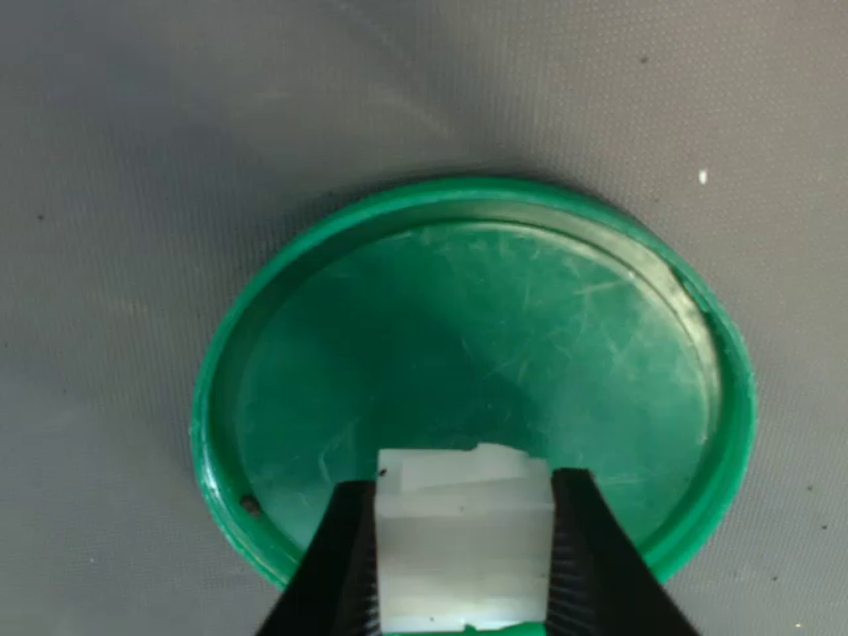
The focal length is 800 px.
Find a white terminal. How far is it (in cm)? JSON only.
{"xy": [460, 542], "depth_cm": 11.1}
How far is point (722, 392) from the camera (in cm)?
13.0
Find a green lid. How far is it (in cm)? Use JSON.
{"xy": [531, 345], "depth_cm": 12.5}
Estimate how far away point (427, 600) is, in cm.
11.4
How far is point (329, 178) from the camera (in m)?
0.114
